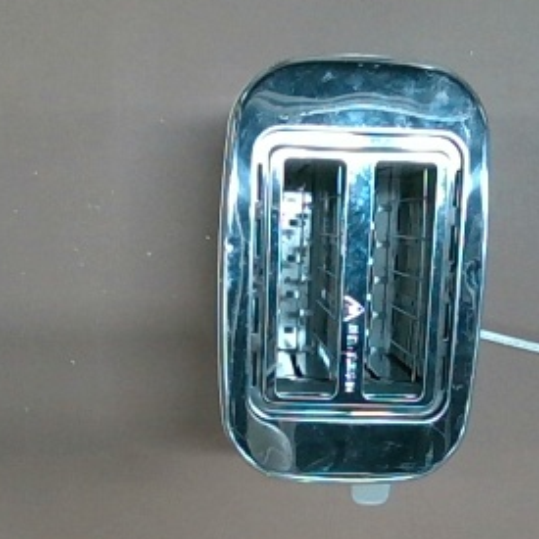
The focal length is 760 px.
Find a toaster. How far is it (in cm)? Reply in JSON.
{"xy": [355, 269], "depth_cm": 44.1}
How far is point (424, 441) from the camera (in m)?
0.46
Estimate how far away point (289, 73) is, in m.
0.42
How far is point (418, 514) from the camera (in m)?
0.66
